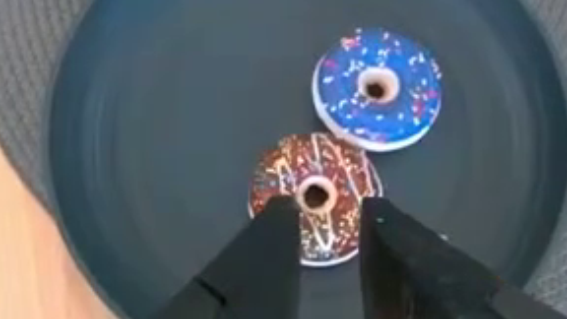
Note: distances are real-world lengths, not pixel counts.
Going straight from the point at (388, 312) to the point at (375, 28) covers 19 centimeters.
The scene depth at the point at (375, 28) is 27 centimeters.
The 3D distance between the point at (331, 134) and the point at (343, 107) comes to 1 centimeter.
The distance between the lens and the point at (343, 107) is 24 centimeters.
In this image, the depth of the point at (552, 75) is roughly 24 centimeters.
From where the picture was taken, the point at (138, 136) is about 25 centimeters away.
